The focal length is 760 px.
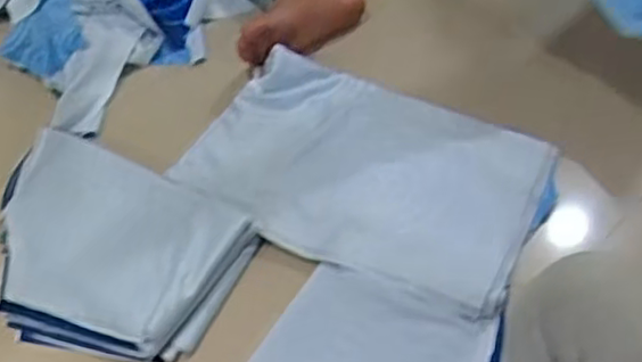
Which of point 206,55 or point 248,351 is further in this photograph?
point 206,55

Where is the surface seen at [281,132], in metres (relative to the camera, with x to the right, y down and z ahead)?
(-0.051, -0.063, 0.986)

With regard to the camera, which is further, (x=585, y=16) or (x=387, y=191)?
(x=585, y=16)

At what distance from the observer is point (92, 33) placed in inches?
42.91

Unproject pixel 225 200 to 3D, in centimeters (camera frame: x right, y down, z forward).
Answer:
(-10.9, 2.3, 87.0)

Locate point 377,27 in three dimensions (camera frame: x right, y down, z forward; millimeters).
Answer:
(91, -247, 1233)

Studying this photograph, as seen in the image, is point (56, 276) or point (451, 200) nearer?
point (56, 276)

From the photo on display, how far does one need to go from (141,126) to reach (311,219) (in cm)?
35.1

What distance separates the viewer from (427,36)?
1308 mm

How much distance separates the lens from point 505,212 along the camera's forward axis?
905 millimetres

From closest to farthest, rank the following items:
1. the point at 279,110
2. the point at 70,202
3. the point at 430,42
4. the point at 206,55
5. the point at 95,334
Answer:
1. the point at 95,334
2. the point at 70,202
3. the point at 279,110
4. the point at 206,55
5. the point at 430,42

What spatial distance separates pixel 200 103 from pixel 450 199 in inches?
16.05

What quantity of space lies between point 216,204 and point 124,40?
359 millimetres

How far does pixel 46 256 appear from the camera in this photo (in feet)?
2.798

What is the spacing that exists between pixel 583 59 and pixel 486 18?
0.771 ft

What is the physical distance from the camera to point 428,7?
4.340 ft

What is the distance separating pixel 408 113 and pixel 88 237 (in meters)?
0.444

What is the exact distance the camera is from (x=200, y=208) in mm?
851

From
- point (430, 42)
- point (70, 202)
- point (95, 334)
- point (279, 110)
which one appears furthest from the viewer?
point (430, 42)

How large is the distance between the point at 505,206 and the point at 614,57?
1.383 feet

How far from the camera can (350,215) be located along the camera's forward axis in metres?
0.890

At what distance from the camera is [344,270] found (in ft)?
2.729

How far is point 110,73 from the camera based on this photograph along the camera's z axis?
3.513 feet
